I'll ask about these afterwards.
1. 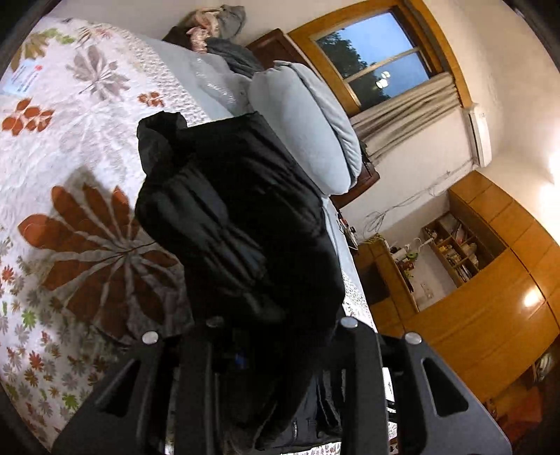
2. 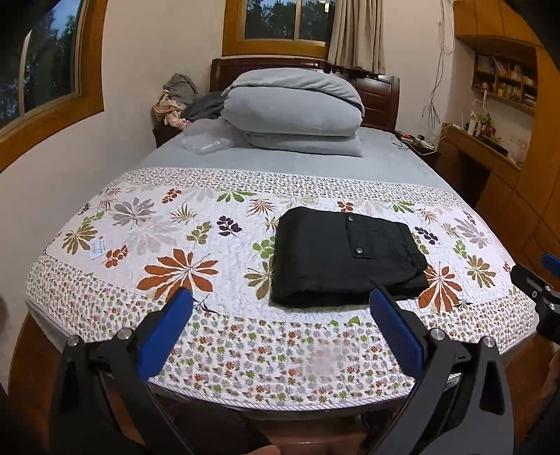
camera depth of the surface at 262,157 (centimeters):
99
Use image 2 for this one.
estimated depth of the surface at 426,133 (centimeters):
183
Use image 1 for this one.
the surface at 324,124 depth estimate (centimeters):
88
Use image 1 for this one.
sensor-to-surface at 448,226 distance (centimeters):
233
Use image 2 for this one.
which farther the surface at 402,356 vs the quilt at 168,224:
quilt at 168,224
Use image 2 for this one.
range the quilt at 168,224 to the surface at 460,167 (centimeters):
255
